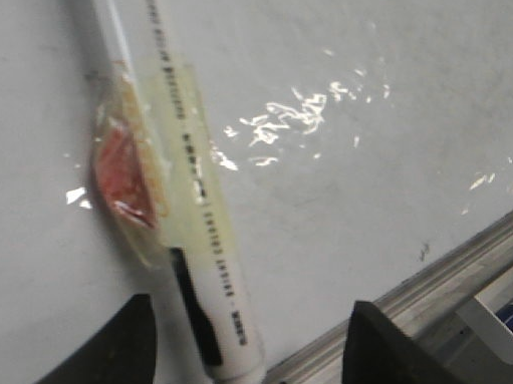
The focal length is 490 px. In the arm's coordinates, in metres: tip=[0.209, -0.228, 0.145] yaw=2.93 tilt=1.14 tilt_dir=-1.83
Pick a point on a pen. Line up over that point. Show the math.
Pen: at (187, 218)
Spot straight below the gripper: (249, 334)
Gap right in the picture ≈ -0.017 m
Gap up in the picture ≈ 0.015 m
Picture right, in the arm's axes = (cos(yaw), sin(yaw)) = (cos(2.93), sin(2.93)) = (-0.978, 0.210)
Picture up, in the arm's axes = (-sin(yaw), cos(yaw)) = (-0.210, -0.978)
Move = gap right × picture right + gap up × picture up = -0.017 × (-0.978, 0.210) + 0.015 × (-0.210, -0.978) = (0.013, -0.018) m
Goal = tip + move = (0.209, -0.228) + (0.013, -0.018) = (0.222, -0.246) m
Distance to move = √(0.013² + (-0.018)²) = 0.022 m
Already lined up (within 0.02 m)? 0.022 ≥ 0.02, so no
